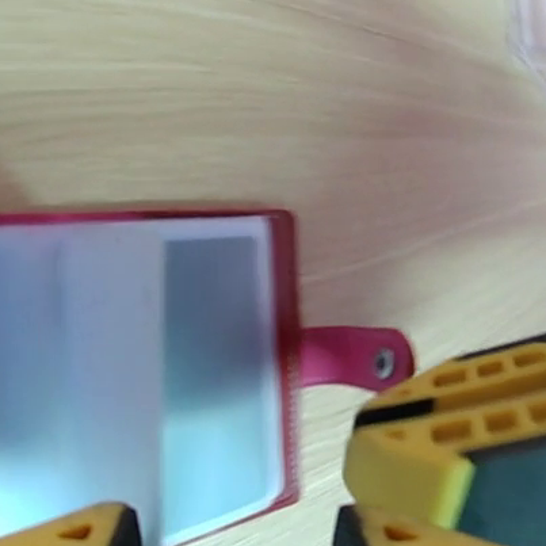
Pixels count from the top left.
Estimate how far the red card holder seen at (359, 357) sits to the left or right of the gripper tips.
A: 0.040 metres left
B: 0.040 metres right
B
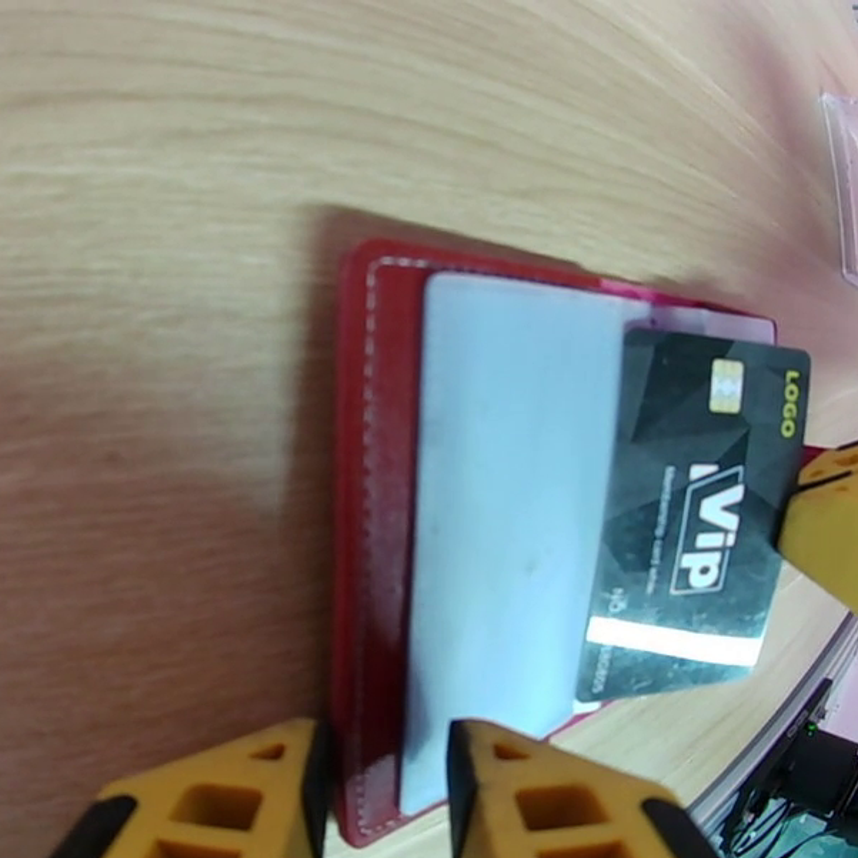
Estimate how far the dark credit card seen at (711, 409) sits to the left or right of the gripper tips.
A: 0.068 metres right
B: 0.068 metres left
A
